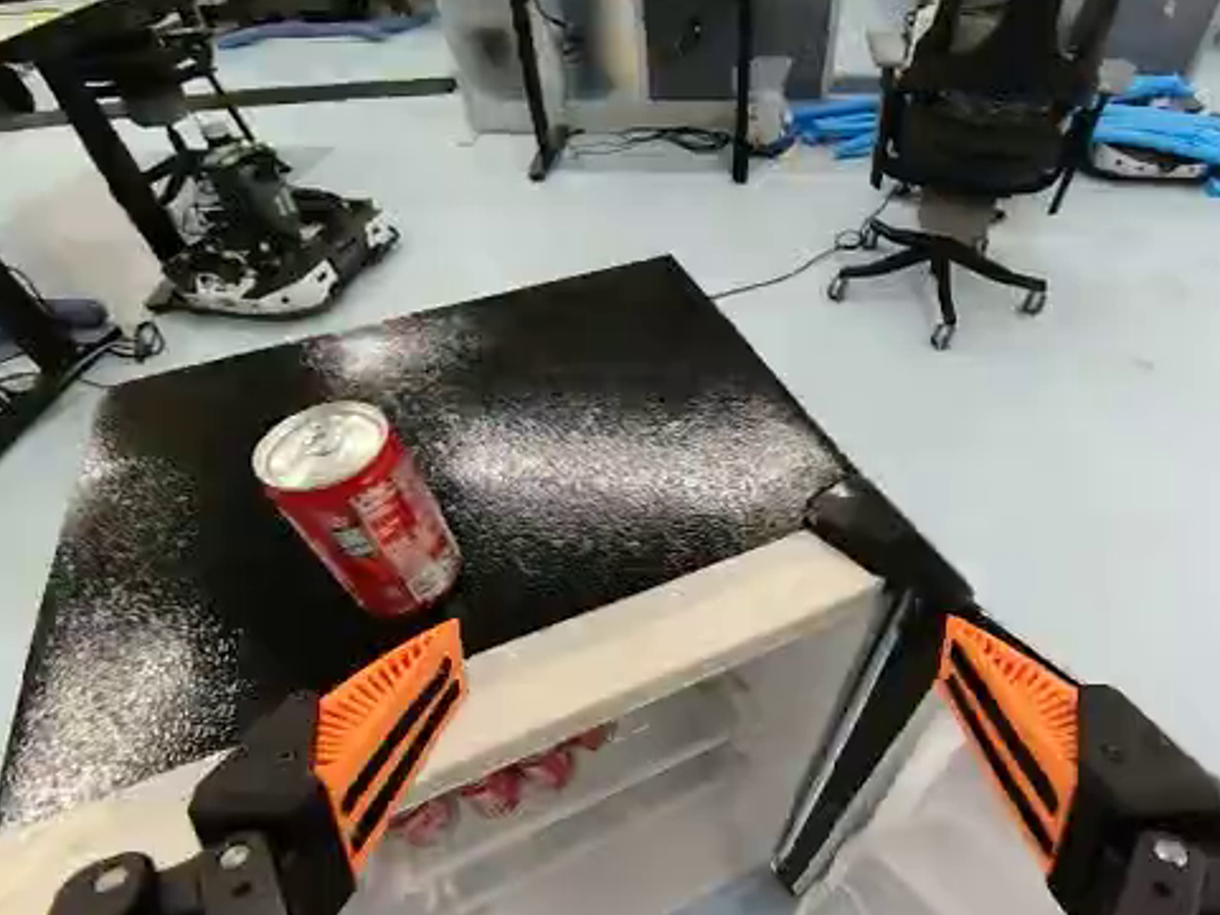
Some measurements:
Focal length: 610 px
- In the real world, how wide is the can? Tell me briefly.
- roughly 6 cm
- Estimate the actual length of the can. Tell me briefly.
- It measures roughly 11 cm.
